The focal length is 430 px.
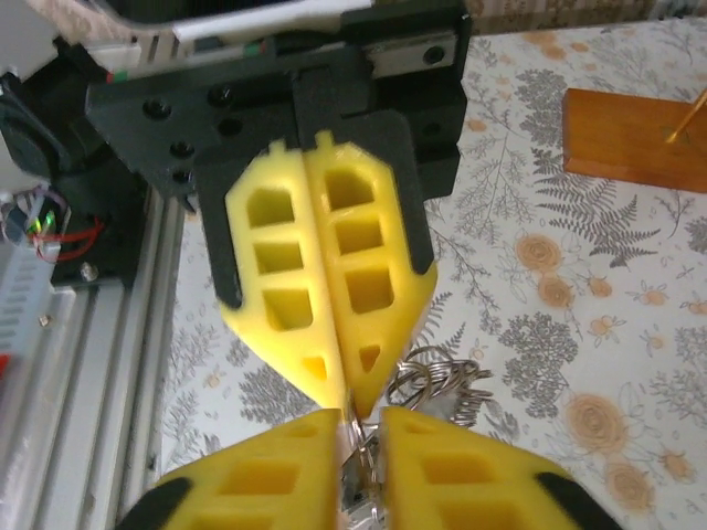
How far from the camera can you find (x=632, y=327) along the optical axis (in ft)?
1.122

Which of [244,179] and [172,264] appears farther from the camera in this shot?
[172,264]

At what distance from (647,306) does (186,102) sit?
0.382m

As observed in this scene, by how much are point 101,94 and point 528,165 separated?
420 mm

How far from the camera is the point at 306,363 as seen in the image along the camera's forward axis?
0.097 m

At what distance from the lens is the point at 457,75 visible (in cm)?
13.2

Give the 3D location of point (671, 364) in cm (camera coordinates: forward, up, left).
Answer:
(32.5, -7.6, -23.9)

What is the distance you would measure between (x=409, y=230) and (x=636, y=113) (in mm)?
488

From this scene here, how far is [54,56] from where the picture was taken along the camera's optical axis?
11.90 inches

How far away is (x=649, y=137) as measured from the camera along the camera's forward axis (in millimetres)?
439

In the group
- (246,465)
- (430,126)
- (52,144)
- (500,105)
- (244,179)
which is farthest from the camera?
(500,105)

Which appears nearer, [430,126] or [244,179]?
[244,179]

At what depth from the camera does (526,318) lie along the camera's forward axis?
34.9cm

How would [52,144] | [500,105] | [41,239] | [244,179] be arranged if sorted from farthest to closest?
[500,105] > [41,239] > [52,144] > [244,179]

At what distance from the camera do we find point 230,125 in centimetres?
11.5

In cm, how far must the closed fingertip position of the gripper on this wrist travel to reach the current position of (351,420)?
0.3

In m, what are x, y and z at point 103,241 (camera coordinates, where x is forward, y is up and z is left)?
(0.388, 0.021, 0.230)

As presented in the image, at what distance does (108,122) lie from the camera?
4.25 inches

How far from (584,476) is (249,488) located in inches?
11.46

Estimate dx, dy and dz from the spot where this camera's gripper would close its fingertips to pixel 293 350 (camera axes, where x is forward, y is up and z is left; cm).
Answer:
(0.3, 1.7, 1.5)

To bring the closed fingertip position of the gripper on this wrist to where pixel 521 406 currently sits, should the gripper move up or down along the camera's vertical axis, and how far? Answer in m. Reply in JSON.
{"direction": "down", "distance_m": 0.067}

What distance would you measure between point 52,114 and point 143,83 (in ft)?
0.854

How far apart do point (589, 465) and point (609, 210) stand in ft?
0.783

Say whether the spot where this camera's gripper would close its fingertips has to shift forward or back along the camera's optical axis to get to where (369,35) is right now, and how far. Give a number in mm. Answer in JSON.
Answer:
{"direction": "forward", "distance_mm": 22}

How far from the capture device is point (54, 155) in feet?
1.054

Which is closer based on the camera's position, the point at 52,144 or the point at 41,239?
the point at 52,144

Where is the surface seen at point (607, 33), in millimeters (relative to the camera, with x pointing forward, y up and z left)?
(581, 315, -341)
